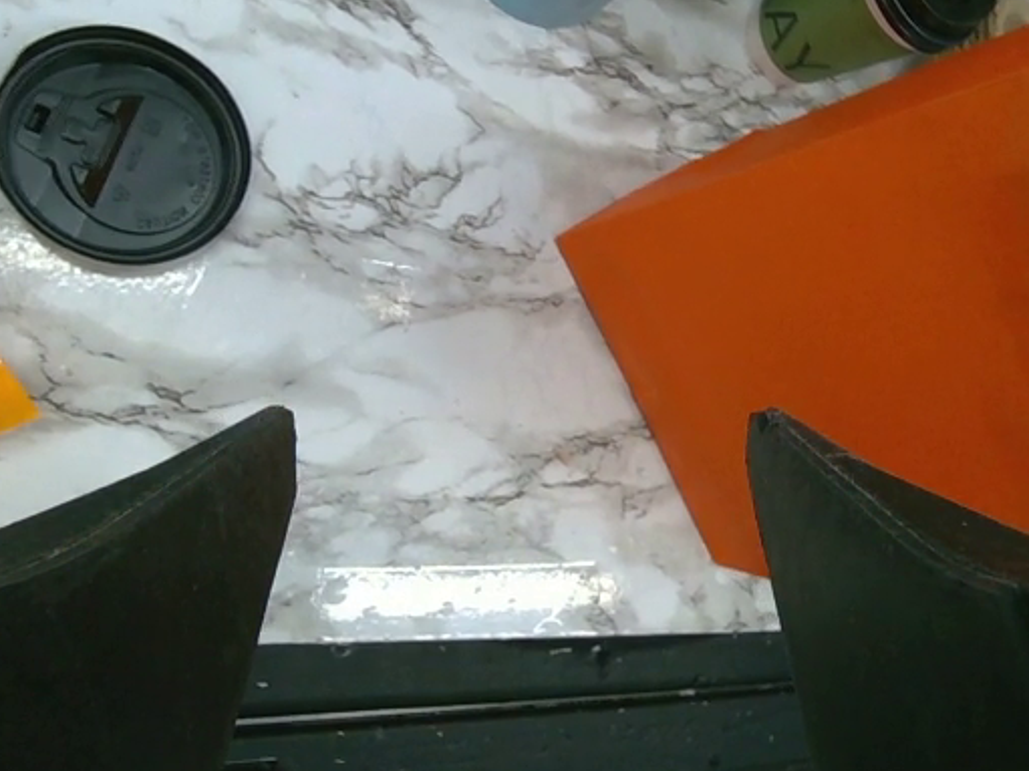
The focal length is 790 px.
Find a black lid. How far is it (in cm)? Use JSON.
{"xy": [117, 137], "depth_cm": 31.4}
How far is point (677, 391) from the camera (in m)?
0.394
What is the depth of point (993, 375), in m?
0.254
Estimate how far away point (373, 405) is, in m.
0.365
